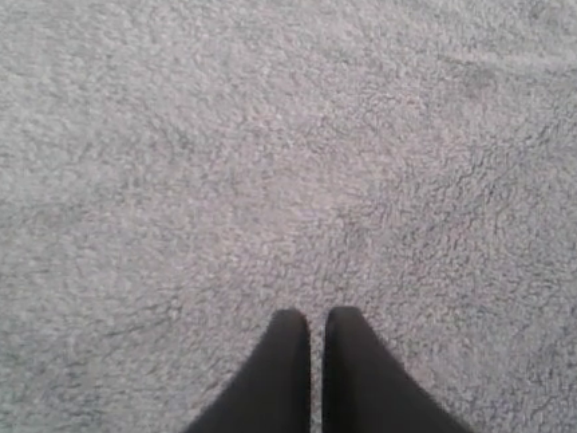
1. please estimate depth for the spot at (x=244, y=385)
Around 8.8 centimetres.
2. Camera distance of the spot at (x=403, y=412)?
Around 8.0 centimetres.
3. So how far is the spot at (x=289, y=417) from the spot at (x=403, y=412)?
Around 1.4 centimetres.
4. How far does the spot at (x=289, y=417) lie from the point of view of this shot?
Around 7.9 centimetres.
